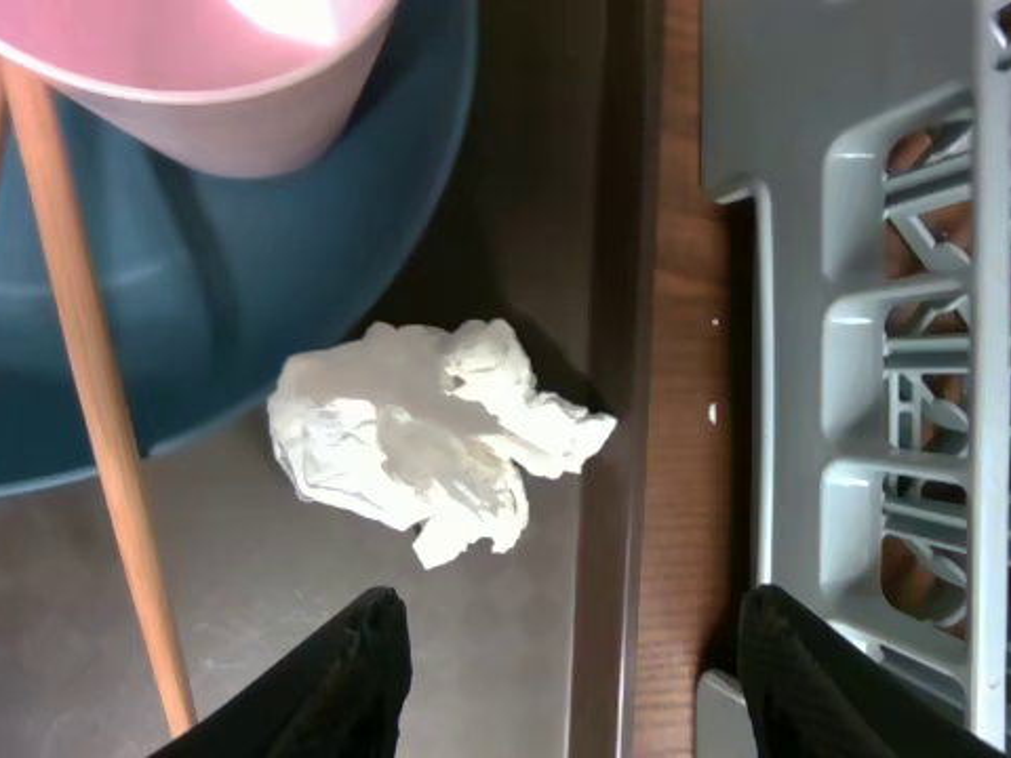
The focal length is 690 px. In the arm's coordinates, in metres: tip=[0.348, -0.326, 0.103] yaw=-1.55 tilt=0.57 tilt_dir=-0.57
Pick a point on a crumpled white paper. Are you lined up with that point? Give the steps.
Crumpled white paper: at (432, 441)
Where the gripper would land: (458, 519)
Gap right in the image ≈ -0.008 m
Gap up in the image ≈ 0.020 m
Image right, in the arm's axes = (cos(yaw), sin(yaw)) = (cos(-1.55), sin(-1.55)) = (0.021, -1.000)
Image up, in the arm's axes = (-sin(yaw), cos(yaw)) = (1.000, 0.021)
Move = gap right · image right + gap up · image up = -0.008 · (0.021, -1.000) + 0.020 · (1.000, 0.021) = (0.020, 0.008) m
Target = tip + move = (0.348, -0.326) + (0.020, 0.008) = (0.368, -0.318) m
Length of the move = √(0.020² + 0.008²) = 0.022 m
Lined up (within 0.02 m)? 0.022 ≥ 0.02, so no
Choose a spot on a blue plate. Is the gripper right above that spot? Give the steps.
Blue plate: at (310, 295)
Where the gripper would land: (458, 519)
Gap right in the image ≈ -0.034 m
Gap up in the image ≈ 0.053 m
Image right, in the arm's axes = (cos(yaw), sin(yaw)) = (cos(-1.55), sin(-1.55)) = (0.021, -1.000)
Image up, in the arm's axes = (-sin(yaw), cos(yaw)) = (1.000, 0.021)
Move = gap right · image right + gap up · image up = -0.034 · (0.021, -1.000) + 0.053 · (1.000, 0.021) = (0.052, 0.035) m
Target = tip + move = (0.348, -0.326) + (0.052, 0.035) = (0.400, -0.291) m
Length of the move = √(0.052² + 0.035²) = 0.063 m
Lined up (within 0.02 m)? 0.063 ≥ 0.02, so no
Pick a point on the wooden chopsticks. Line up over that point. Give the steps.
Wooden chopsticks: at (95, 422)
Where the gripper would land: (458, 519)
Gap right in the image ≈ -0.070 m
Gap up in the image ≈ 0.025 m
Image right, in the arm's axes = (cos(yaw), sin(yaw)) = (cos(-1.55), sin(-1.55)) = (0.021, -1.000)
Image up, in the arm's axes = (-sin(yaw), cos(yaw)) = (1.000, 0.021)
Move = gap right · image right + gap up · image up = -0.070 · (0.021, -1.000) + 0.025 · (1.000, 0.021) = (0.024, 0.071) m
Target = tip + move = (0.348, -0.326) + (0.024, 0.071) = (0.372, -0.255) m
Length of the move = √(0.024² + 0.071²) = 0.075 m
Already lined up (within 0.02 m)? 0.075 ≥ 0.02, so no
